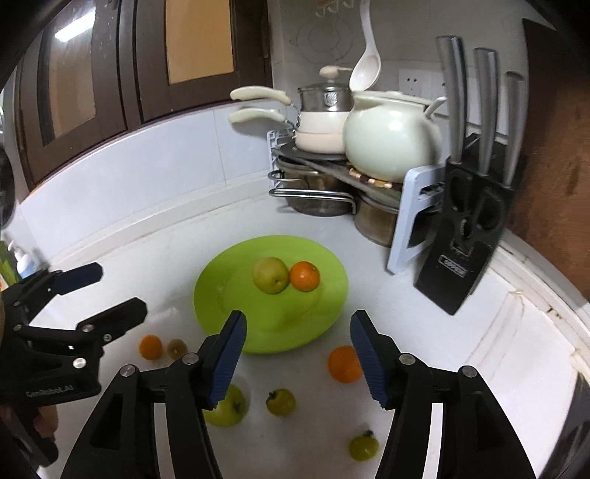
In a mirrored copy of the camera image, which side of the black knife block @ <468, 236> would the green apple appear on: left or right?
right
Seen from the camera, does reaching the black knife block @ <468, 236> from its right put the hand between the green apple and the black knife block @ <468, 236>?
no
